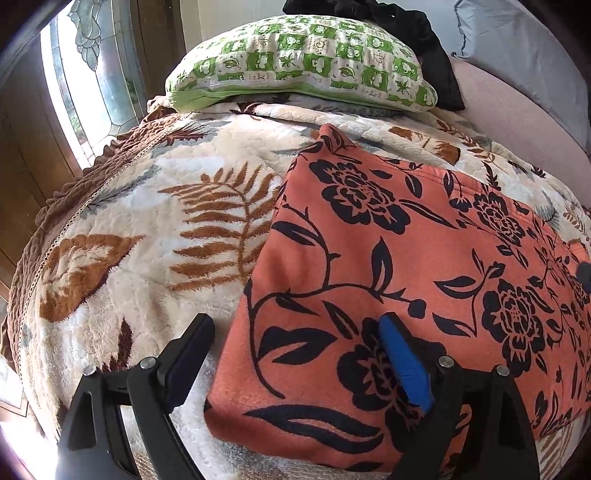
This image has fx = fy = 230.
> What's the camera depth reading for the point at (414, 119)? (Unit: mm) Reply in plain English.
Looking through the camera, the point at (414, 119) is about 341 mm away.
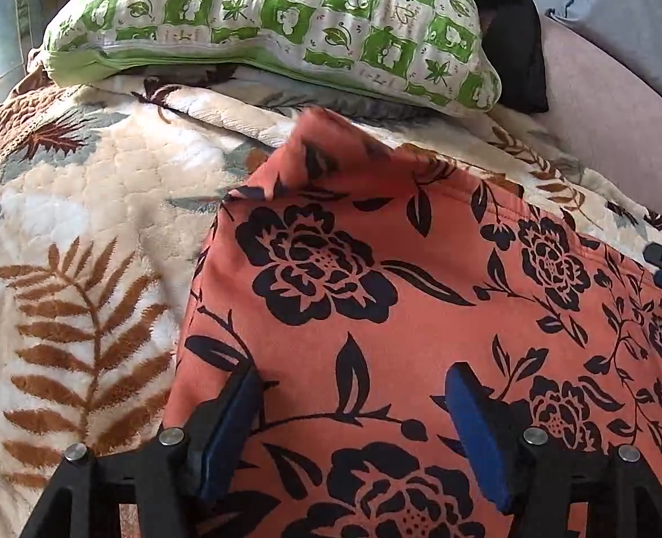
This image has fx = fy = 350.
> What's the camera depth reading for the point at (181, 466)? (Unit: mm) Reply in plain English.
Looking through the camera, the point at (181, 466) is about 66 mm away.
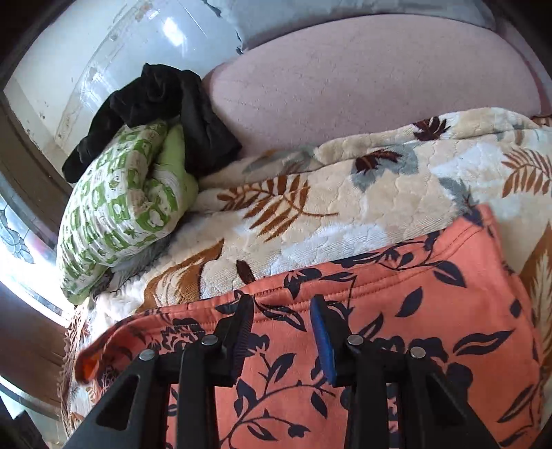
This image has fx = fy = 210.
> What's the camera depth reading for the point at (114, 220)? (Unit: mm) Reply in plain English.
Looking through the camera, the point at (114, 220) is about 232 mm away.
